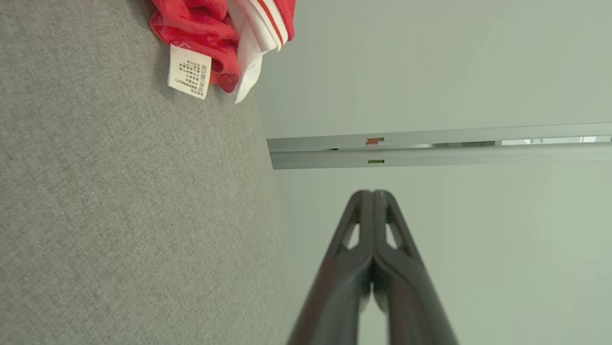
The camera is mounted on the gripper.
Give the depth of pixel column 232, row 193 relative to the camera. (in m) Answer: Approximately 0.340 m.
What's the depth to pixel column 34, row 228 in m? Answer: About 0.166 m from the camera.
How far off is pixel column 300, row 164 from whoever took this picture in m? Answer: About 0.818 m.
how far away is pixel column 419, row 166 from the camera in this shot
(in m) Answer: It's 0.770 m away.
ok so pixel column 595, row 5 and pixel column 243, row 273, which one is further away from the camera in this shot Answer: Looks like pixel column 595, row 5.
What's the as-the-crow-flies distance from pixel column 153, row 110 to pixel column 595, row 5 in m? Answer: 0.717 m or so.
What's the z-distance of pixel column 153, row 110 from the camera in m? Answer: Close to 0.240 m.
